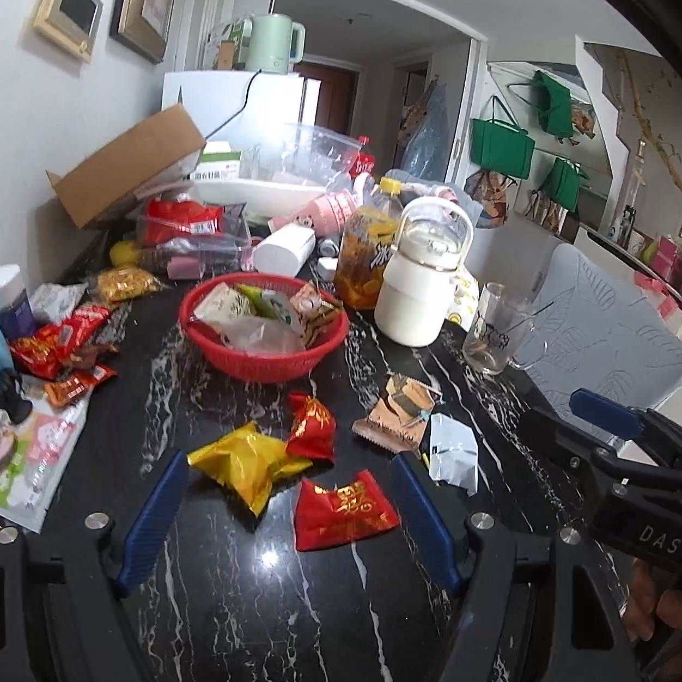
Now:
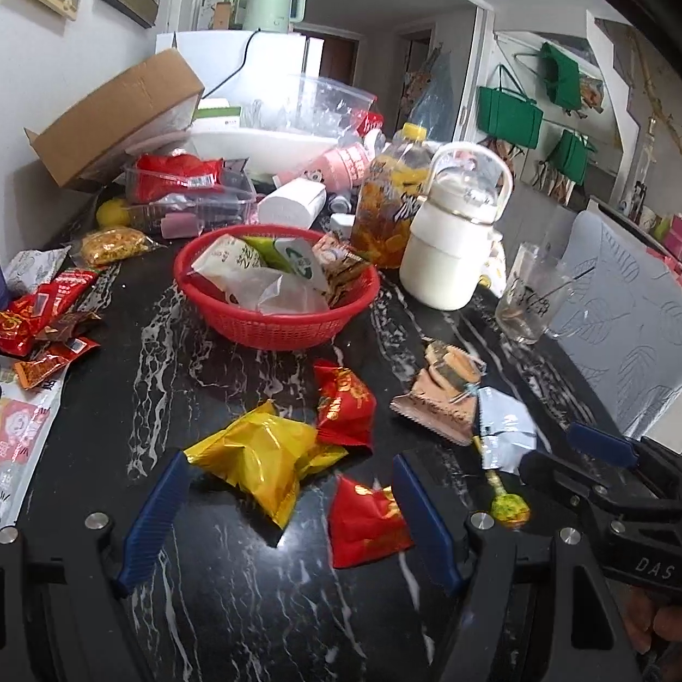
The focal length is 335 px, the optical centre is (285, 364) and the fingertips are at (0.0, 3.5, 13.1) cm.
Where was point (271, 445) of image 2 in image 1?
[250, 453]
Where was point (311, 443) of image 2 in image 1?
[282, 454]
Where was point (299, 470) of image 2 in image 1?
[272, 473]
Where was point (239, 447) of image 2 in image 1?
[227, 454]
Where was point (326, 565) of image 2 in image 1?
[291, 547]
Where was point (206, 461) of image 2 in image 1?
[202, 464]
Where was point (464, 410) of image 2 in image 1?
[414, 432]
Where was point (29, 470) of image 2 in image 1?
[59, 470]
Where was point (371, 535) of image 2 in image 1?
[325, 525]
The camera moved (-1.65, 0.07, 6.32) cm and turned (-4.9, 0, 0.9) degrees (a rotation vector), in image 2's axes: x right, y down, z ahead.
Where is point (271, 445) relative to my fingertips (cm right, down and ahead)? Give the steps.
In image 1: (250, 453)
Lens distortion: too large to triangulate
Depth ≈ 17.6 cm
Right of the camera = (x - centre x) * depth / focal length = (271 - 285) * 17.6 / 335 = -0.7 cm
Down from the camera = (y - centre y) * depth / focal length = (445 - 364) * 17.6 / 335 = 4.3 cm
Offset = (right, down, depth) - fingertips = (-0.7, 4.3, 17.6) - (0.0, 3.5, 13.1) = (-0.7, 0.8, 4.5) cm
Between the fingers? no
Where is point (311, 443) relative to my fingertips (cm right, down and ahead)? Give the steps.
In image 1: (282, 454)
Lens distortion: small
Corrected for the turn = (282, 454) rotated by (4.9, 0, -0.9) degrees = (283, 424)
Shift in x = 283 - 311 = -28 px
Pixels from centre = 283 - 285 = -2 px
Depth = (focal length * move right - pixels from centre * move ahead) / shift = (335 * (-1.65) - (-2) * 6.32) / (-28) = (-552.75 - (-12.64)) / (-28) = -540.11 / (-28) = 19.3 cm
Right of the camera = (x - centre x) * depth / focal length = (311 - 285) * 19.3 / 335 = 1.5 cm
Down from the camera = (y - centre y) * depth / focal length = (443 - 364) * 19.3 / 335 = 4.6 cm
Offset = (right, down, depth) - fingertips = (1.5, 4.6, 19.3) - (0.0, 3.5, 13.1) = (1.5, 1.1, 6.2) cm
Between the fingers? no
